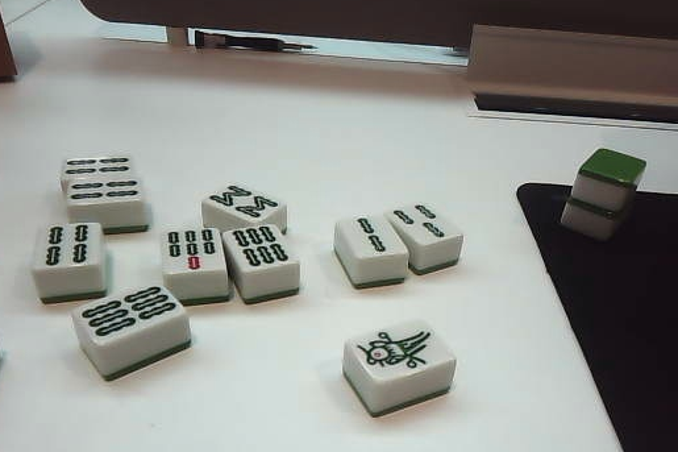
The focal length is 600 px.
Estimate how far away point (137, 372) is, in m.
0.279
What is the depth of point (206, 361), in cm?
28.8
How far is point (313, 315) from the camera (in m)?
0.321
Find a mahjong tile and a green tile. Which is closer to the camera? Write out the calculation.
Mahjong tile: at (128, 330), depth ≈ 26.9 cm
Green tile: at (614, 168), depth ≈ 38.3 cm
Comparison: 26.9 < 38.3
Answer: mahjong tile
